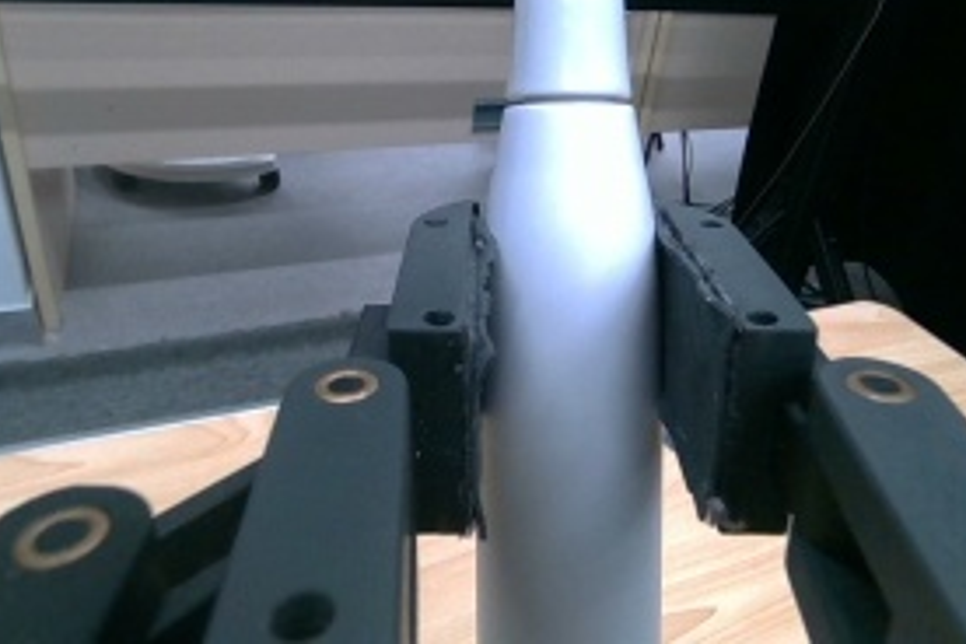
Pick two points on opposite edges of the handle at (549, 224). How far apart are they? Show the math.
Real size ≈ 2.1 cm
Edge pixels: (488, 224), (652, 224)
Size in the image = 652 - 488 = 164 px
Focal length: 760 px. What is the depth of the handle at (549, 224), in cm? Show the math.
Depth = focal length × real size / size in the image = 760 × 2.1 / 164 = 9.7 cm
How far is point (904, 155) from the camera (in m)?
1.385
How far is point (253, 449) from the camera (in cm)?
40.0
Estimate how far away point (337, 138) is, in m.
1.364
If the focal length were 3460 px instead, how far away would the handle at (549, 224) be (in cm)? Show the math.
Depth = focal length × real size / size in the image = 3460 × 2.1 / 164 = 44.3 cm
